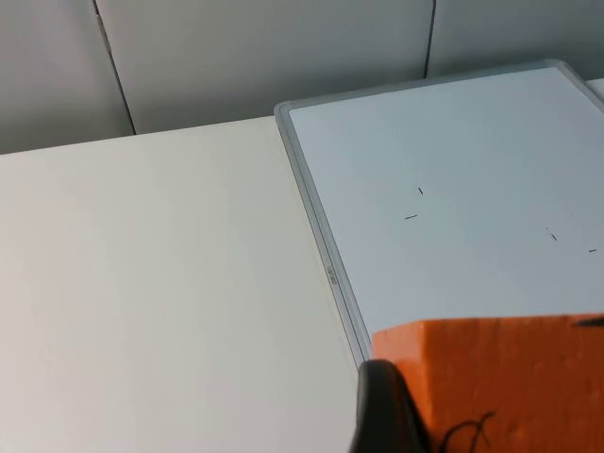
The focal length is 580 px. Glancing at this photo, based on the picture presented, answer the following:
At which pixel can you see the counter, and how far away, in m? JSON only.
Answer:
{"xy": [161, 293], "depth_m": 0.542}

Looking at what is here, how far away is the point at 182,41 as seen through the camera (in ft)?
2.29

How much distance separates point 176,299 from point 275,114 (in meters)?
0.30

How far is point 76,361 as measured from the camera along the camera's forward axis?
0.49 meters

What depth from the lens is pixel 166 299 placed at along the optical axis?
0.54 meters

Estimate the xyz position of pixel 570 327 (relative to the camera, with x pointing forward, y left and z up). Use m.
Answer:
(0.106, -0.048, -0.017)

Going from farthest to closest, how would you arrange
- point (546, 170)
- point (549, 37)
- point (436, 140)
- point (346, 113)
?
point (549, 37), point (346, 113), point (436, 140), point (546, 170)

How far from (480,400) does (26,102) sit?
740 millimetres

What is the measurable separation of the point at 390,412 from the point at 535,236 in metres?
0.52

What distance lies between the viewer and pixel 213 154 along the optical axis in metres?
0.68

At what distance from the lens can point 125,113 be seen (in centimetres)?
75.0

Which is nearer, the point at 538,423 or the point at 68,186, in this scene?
the point at 538,423

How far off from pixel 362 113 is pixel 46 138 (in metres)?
0.41

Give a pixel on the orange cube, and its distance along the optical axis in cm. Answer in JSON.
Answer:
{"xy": [491, 378], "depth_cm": 10.4}

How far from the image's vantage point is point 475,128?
689 millimetres

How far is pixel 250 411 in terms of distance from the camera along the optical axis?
0.46m

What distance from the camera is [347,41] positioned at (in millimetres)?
735

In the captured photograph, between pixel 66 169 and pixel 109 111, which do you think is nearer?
pixel 66 169

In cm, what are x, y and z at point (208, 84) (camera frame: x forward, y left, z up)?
(74.3, 12.4, 19.5)
